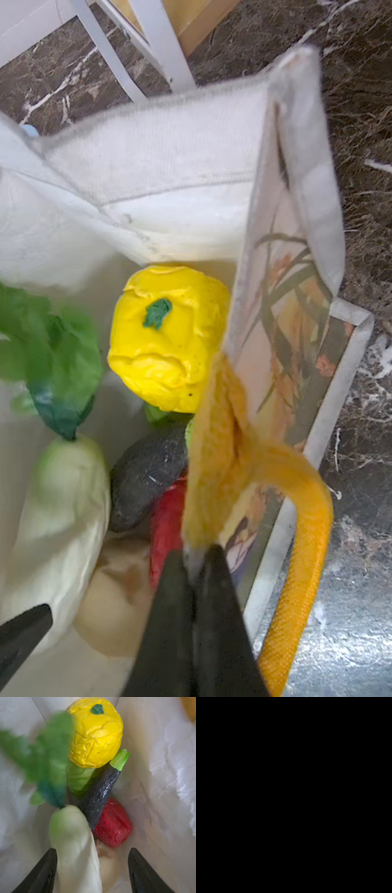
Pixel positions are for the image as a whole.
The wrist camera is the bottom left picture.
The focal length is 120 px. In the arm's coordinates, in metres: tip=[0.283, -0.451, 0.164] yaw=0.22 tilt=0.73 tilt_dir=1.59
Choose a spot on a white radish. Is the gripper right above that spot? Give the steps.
White radish: pixel (71, 829)
Where the gripper would land: (87, 849)
Offset right in the picture ≈ -0.016 m
Offset up in the picture ≈ 0.018 m
Picture right, in the arm's axes = (cos(yaw), sin(yaw)) = (cos(0.22), sin(0.22)) = (0.976, 0.218)
Picture up, in the arm's axes = (-sin(yaw), cos(yaw)) = (-0.218, 0.976)
Move = offset right · picture right + offset up · picture up = -0.016 · (0.976, 0.218) + 0.018 · (-0.218, 0.976) = (-0.020, 0.014) m
New position = tip + move = (0.283, -0.451) + (-0.020, 0.014) = (0.263, -0.437) m
Length of the move = √((-0.020)² + 0.014²) = 0.024 m
Lined up (within 0.02 m)? 0.024 ≥ 0.02, so no
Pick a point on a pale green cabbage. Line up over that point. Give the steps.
Pale green cabbage: pixel (80, 779)
Where the gripper would land: (87, 849)
Offset right in the picture ≈ -0.005 m
Offset up in the picture ≈ 0.081 m
Picture right, in the arm's axes = (cos(yaw), sin(yaw)) = (cos(0.22), sin(0.22)) = (0.976, 0.218)
Picture up, in the arm's axes = (-sin(yaw), cos(yaw)) = (-0.218, 0.976)
Move = offset right · picture right + offset up · picture up = -0.005 · (0.976, 0.218) + 0.081 · (-0.218, 0.976) = (-0.023, 0.078) m
New position = tip + move = (0.283, -0.451) + (-0.023, 0.078) = (0.260, -0.373) m
Length of the move = √((-0.023)² + 0.078²) = 0.081 m
Already lined up (within 0.02 m)? 0.081 ≥ 0.02, so no
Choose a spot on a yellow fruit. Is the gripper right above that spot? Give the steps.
Yellow fruit: pixel (95, 732)
Where the gripper would land: (87, 849)
Offset right in the picture ≈ 0.003 m
Offset up in the picture ≈ 0.103 m
Picture right, in the arm's axes = (cos(yaw), sin(yaw)) = (cos(0.22), sin(0.22)) = (0.976, 0.218)
Picture up, in the arm's axes = (-sin(yaw), cos(yaw)) = (-0.218, 0.976)
Move = offset right · picture right + offset up · picture up = 0.003 · (0.976, 0.218) + 0.103 · (-0.218, 0.976) = (-0.020, 0.101) m
New position = tip + move = (0.283, -0.451) + (-0.020, 0.101) = (0.263, -0.350) m
Length of the move = √((-0.020)² + 0.101²) = 0.103 m
Lined up (within 0.02 m)? 0.103 ≥ 0.02, so no
